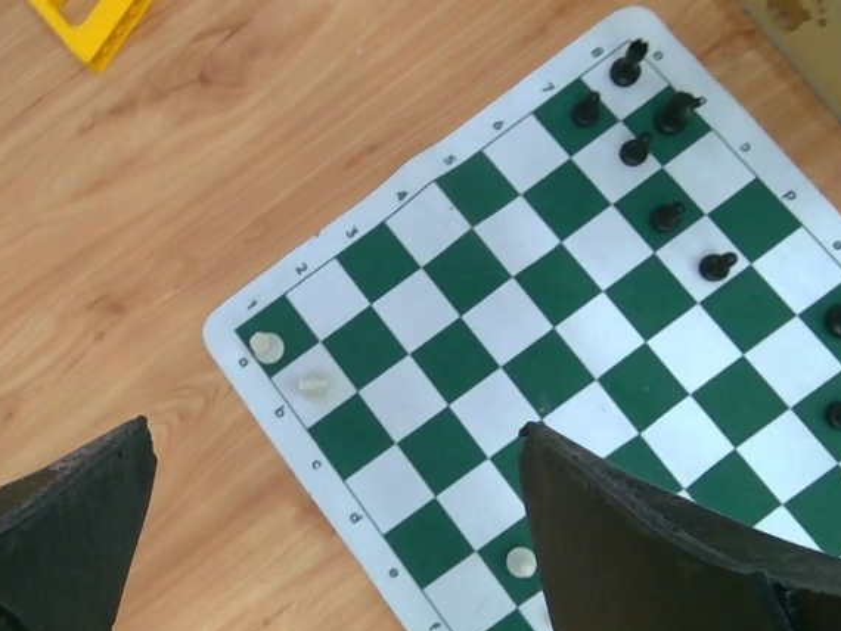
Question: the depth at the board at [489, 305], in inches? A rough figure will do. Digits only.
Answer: 15

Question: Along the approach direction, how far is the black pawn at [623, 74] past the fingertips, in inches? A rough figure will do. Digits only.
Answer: 11

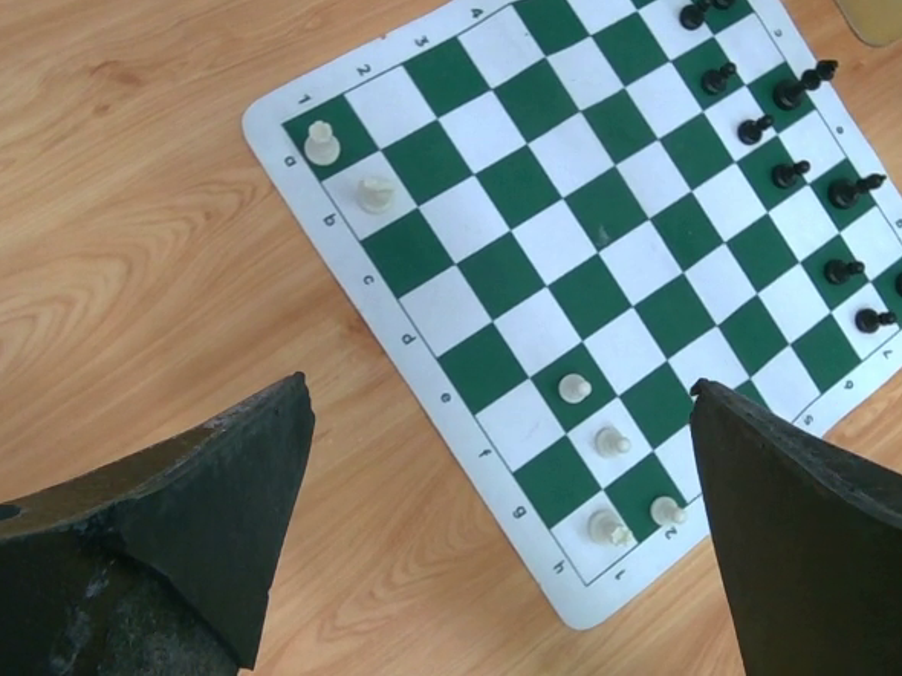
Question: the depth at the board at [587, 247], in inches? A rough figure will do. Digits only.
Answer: 15

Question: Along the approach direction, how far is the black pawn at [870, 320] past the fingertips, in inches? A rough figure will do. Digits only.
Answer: 7

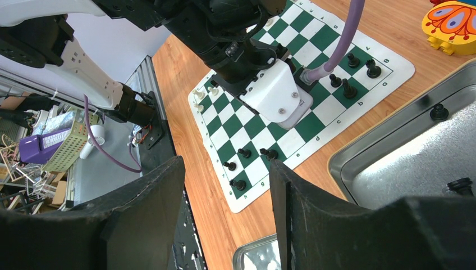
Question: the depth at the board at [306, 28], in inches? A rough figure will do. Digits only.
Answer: 17

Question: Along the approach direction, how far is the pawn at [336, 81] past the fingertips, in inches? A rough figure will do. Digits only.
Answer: 8

